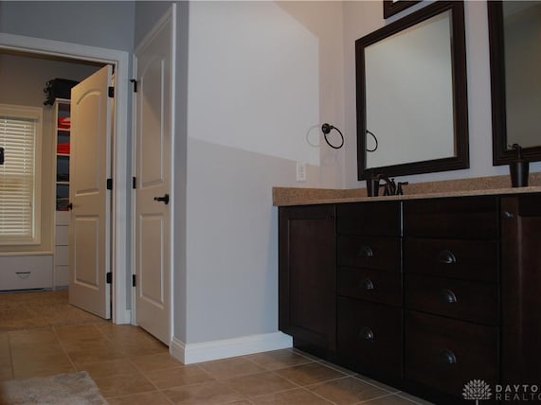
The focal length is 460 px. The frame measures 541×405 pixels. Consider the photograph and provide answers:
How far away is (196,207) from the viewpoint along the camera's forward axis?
2.47 m

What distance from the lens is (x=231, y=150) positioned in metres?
2.59

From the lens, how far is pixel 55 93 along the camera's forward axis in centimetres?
517

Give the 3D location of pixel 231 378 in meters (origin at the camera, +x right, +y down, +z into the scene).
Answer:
(-0.19, 0.84, 2.18)

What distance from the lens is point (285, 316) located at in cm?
260

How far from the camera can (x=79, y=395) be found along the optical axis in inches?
76.7

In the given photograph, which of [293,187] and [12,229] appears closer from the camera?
[293,187]

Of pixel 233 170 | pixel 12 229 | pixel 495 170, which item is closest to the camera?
pixel 495 170

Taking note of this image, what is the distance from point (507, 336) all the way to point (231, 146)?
1657mm

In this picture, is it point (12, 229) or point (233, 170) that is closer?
point (233, 170)

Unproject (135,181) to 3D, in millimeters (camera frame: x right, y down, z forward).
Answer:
(-993, -156, 3340)

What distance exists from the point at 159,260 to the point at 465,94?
1.95 m

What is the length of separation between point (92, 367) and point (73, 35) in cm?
237

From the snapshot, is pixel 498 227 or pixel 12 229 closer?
pixel 498 227

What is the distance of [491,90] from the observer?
84.8 inches

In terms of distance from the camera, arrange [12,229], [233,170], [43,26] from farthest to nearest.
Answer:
[12,229] → [43,26] → [233,170]

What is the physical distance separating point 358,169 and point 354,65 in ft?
2.26

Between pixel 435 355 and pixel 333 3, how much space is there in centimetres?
232

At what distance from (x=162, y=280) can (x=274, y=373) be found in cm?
92

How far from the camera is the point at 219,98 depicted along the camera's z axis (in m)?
2.57

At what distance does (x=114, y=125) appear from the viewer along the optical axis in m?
3.45

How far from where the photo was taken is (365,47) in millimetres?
2878

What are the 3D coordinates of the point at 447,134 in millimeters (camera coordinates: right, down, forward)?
(912, -349, 2366)
